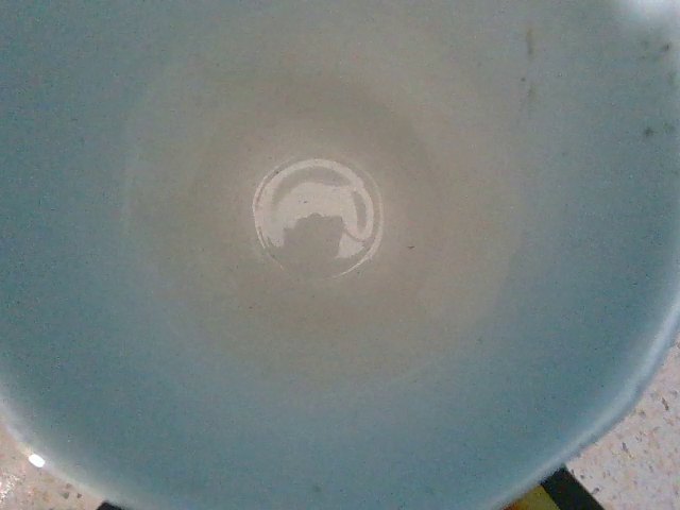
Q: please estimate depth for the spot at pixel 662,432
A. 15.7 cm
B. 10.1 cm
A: A.
